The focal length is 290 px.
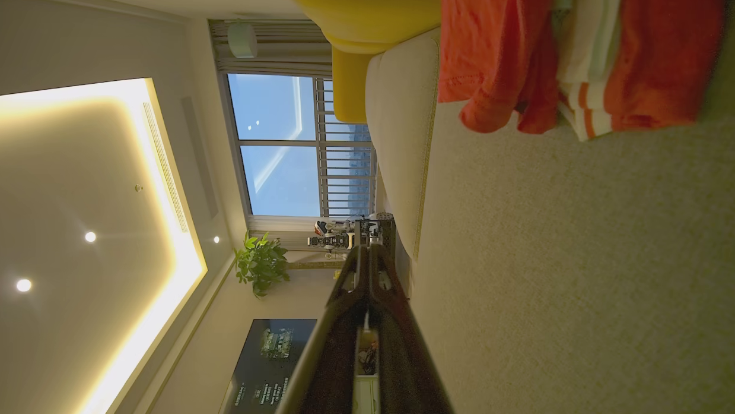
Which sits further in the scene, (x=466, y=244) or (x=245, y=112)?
(x=245, y=112)

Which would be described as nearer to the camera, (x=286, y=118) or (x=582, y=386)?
(x=582, y=386)

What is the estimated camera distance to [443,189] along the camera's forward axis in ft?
1.181

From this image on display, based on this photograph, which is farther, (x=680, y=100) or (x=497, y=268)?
(x=497, y=268)

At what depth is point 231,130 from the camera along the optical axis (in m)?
3.425

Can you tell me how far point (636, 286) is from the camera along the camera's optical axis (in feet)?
0.415

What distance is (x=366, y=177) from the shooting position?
13.651 ft

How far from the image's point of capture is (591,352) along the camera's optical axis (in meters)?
0.152

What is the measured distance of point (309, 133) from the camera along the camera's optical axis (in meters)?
3.788

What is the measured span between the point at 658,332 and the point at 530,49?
13.0 centimetres

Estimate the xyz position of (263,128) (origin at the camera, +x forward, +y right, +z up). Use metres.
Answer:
(3.662, -1.299, 0.988)

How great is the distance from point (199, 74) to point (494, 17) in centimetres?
359.8

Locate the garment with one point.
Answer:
(494, 55)

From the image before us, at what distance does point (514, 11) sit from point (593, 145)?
0.244 feet

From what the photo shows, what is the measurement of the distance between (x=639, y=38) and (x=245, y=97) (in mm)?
3901

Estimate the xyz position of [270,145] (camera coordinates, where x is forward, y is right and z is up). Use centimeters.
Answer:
(376.7, -124.2, 79.2)

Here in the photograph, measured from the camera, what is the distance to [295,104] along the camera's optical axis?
3.585 meters

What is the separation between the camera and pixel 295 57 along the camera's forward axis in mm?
3127
